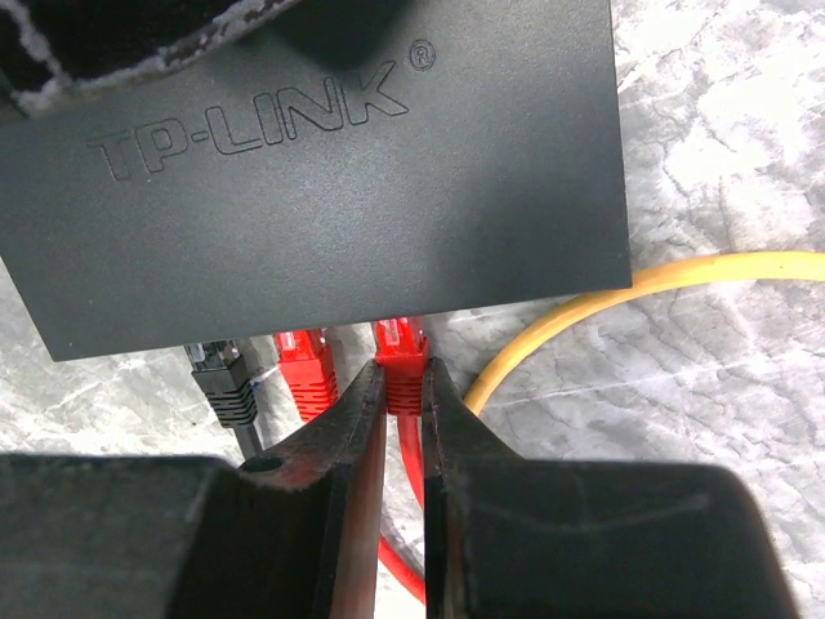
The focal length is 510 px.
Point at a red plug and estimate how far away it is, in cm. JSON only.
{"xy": [307, 366], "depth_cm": 14.0}
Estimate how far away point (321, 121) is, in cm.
10.7
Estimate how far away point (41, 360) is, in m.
0.181
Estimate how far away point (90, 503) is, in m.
0.032
